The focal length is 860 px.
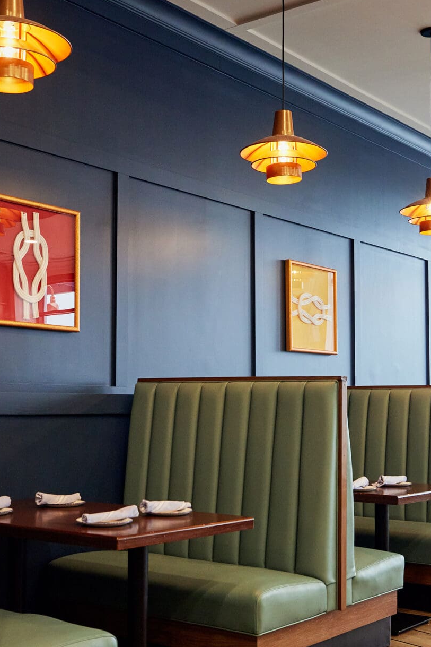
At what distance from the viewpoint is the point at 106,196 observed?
4.40 meters

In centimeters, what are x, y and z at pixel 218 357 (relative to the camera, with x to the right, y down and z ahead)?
(2, 20, 500)

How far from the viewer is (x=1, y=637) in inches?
94.6

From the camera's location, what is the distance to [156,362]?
181 inches

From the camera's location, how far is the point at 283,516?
134 inches

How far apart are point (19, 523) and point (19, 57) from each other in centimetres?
150

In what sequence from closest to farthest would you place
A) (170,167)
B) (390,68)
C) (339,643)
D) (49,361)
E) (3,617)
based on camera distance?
1. (3,617)
2. (339,643)
3. (49,361)
4. (170,167)
5. (390,68)

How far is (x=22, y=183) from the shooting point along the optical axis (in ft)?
13.1

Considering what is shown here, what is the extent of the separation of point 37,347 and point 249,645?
1.70 meters

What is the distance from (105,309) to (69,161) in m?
0.74

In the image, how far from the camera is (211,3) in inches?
194

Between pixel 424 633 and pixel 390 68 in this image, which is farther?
pixel 390 68

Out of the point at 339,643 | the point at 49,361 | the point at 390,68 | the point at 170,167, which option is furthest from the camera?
the point at 390,68

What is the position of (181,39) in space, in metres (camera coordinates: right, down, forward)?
(-0.19, -1.61, 5.00)

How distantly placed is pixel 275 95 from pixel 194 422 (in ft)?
8.95

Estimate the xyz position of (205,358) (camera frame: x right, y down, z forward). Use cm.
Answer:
(-5, 20, 491)

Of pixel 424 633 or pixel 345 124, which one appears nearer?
pixel 424 633

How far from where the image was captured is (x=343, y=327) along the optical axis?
6157mm

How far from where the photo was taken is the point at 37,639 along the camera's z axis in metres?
2.39

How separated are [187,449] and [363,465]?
1514 mm

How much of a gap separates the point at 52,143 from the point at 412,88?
3.21 meters

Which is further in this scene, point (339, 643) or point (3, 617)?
point (339, 643)

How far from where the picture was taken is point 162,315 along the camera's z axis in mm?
4664
